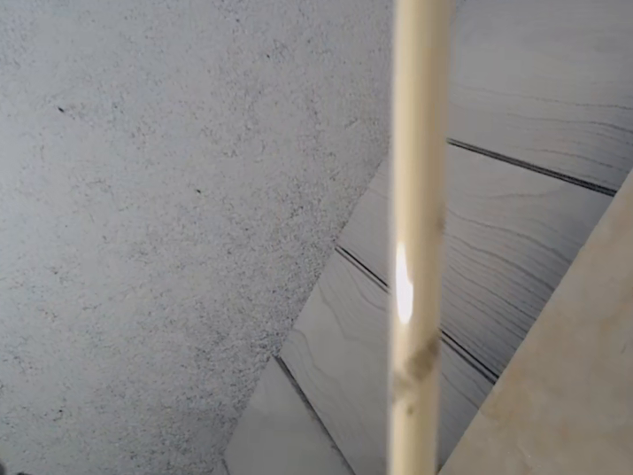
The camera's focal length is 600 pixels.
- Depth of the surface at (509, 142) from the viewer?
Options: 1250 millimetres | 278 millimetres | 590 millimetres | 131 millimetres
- 590 millimetres
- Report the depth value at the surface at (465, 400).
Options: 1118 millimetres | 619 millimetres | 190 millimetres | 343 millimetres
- 619 millimetres
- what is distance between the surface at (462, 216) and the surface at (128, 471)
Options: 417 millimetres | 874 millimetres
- 417 millimetres
